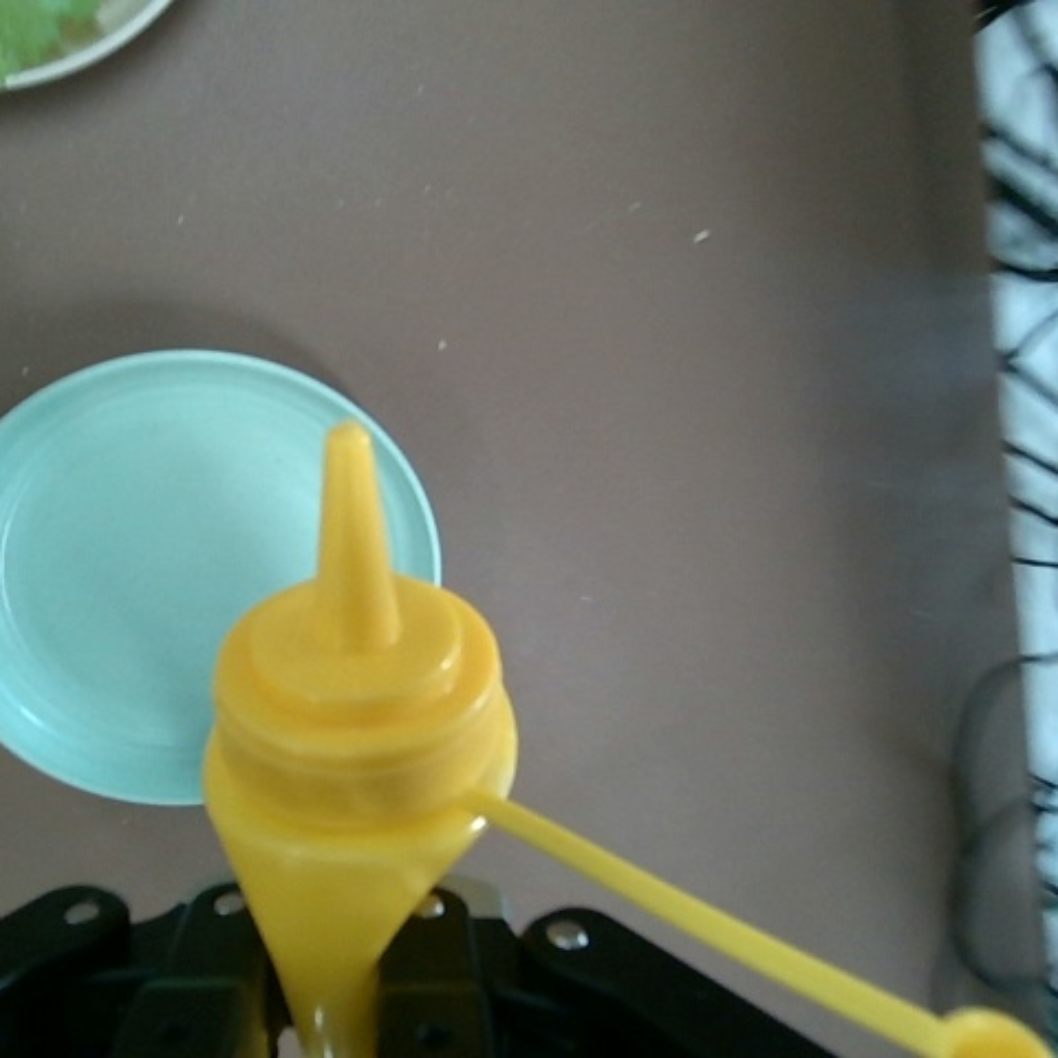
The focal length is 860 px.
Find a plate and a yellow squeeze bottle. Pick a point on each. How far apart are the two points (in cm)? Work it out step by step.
Plate: pixel (139, 501), depth: about 34.0 cm
Yellow squeeze bottle: pixel (364, 715), depth: about 11.4 cm
Offset across the image: about 11.4 cm
Depth offset = 34.0 - 11.4 = 22.6 cm
Total distance = sqrt(offset across the image^2 + depth offset^2) = sqrt(11.4^2 + 22.6^2) = 25.3 cm
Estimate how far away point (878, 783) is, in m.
0.554
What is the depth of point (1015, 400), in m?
0.466
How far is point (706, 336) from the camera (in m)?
0.397
